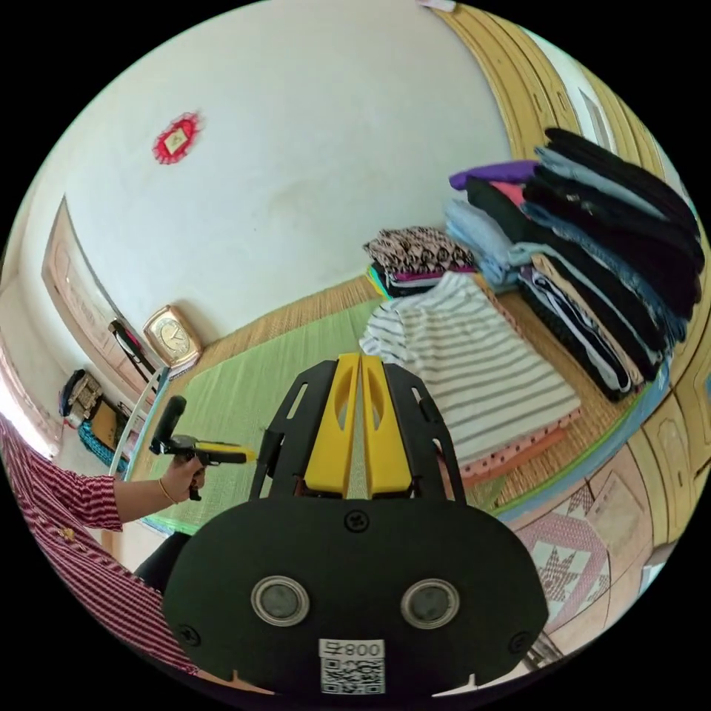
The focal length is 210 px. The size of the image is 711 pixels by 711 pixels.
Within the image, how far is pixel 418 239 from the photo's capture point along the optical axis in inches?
24.91

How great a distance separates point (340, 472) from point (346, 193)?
2.908 ft

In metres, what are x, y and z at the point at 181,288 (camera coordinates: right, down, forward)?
(-0.785, -0.316, 0.680)

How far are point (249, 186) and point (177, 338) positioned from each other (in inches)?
30.50

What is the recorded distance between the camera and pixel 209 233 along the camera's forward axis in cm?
58.7

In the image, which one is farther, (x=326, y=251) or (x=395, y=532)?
(x=326, y=251)

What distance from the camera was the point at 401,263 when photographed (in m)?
0.605

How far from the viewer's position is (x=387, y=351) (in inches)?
15.80

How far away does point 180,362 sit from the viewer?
0.879 m

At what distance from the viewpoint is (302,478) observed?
61 mm

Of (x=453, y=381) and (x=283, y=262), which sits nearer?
(x=453, y=381)

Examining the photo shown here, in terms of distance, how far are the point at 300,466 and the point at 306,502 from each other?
0.016m

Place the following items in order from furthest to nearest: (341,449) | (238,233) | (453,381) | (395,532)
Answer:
1. (238,233)
2. (453,381)
3. (341,449)
4. (395,532)

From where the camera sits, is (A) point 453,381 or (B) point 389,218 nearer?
(A) point 453,381

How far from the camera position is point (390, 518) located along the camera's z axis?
0.045 m

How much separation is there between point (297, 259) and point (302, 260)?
0.072 ft

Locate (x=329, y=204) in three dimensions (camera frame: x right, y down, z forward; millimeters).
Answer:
(-118, -593, 656)

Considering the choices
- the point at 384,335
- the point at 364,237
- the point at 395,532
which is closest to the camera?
the point at 395,532

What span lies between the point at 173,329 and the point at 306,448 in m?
1.131

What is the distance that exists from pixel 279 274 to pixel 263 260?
0.092 metres

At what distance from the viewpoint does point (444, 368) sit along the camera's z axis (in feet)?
1.116

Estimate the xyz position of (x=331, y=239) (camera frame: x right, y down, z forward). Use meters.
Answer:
(-0.117, -0.488, 0.757)

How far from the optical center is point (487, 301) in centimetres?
41.0
